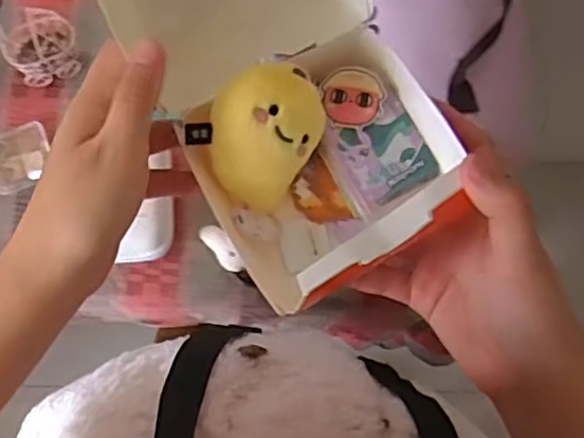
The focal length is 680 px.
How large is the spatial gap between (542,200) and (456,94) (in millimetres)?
1052

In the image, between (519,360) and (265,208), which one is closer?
(519,360)

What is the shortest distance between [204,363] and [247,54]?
20.4 centimetres

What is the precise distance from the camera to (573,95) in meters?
1.243

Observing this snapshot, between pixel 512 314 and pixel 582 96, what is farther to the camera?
pixel 582 96

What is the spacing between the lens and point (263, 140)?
1.081 feet

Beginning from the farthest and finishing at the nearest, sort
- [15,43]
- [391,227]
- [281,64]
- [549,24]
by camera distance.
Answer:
1. [549,24]
2. [15,43]
3. [281,64]
4. [391,227]

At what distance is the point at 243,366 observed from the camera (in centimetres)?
44.7

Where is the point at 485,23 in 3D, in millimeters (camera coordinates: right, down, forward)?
(146, -147, 513)

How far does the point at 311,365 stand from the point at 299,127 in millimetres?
189

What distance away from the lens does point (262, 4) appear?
354mm

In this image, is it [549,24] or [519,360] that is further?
[549,24]

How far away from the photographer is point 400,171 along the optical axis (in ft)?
1.167

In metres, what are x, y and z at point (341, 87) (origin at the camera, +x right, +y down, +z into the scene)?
(0.026, -0.070, 0.360)

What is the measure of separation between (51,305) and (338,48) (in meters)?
0.195

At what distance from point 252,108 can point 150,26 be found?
0.212 feet

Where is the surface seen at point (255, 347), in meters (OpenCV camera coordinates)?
(-0.025, 0.088, 0.462)

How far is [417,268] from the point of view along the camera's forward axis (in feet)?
1.191

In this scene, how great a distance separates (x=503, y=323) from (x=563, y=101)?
3.517 feet

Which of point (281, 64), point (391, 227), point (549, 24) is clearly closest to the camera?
point (391, 227)

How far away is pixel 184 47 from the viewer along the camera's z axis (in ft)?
1.128

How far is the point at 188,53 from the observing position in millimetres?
346

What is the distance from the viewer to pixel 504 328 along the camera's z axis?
31.3cm
